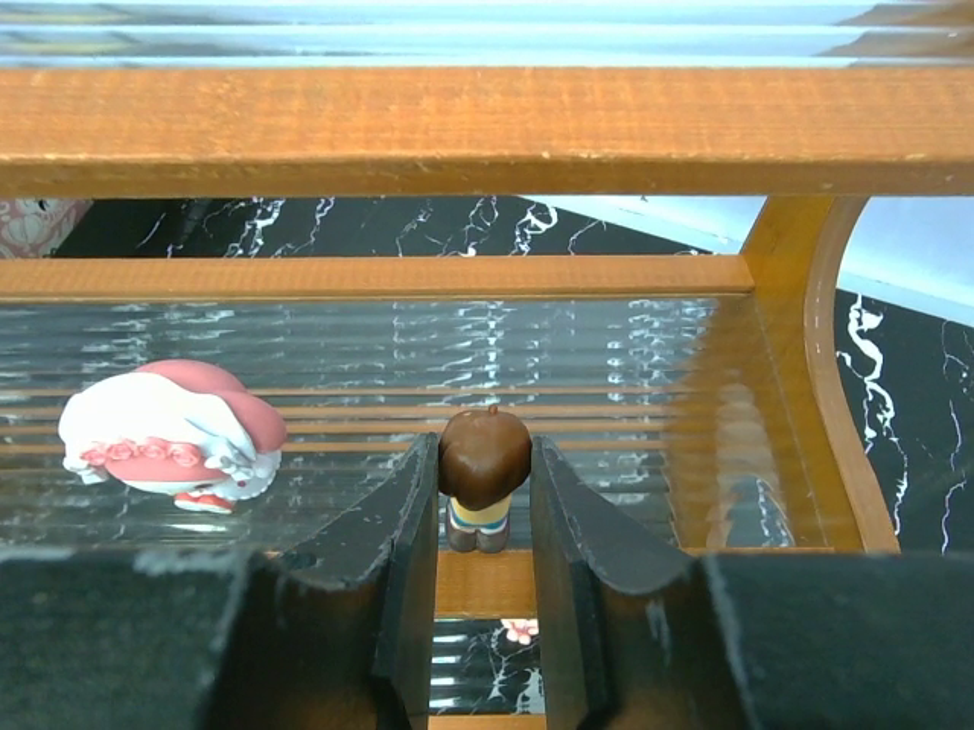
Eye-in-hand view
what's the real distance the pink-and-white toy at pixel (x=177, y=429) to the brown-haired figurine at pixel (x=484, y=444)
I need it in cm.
8.1 centimeters
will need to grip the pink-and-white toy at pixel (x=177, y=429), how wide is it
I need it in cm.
3.8 centimeters
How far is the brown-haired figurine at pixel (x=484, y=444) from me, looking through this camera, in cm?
13.7 centimeters
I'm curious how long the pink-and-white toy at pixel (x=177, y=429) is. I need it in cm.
6.1 centimeters
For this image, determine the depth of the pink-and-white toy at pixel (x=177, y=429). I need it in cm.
15.3 centimeters
